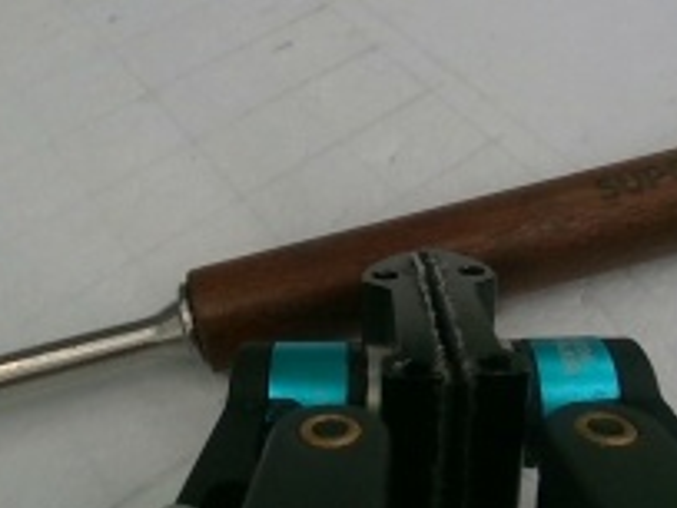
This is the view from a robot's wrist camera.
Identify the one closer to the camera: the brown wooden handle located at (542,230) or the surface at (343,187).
the brown wooden handle located at (542,230)
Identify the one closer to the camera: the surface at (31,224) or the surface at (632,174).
the surface at (632,174)
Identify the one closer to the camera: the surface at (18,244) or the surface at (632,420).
the surface at (632,420)
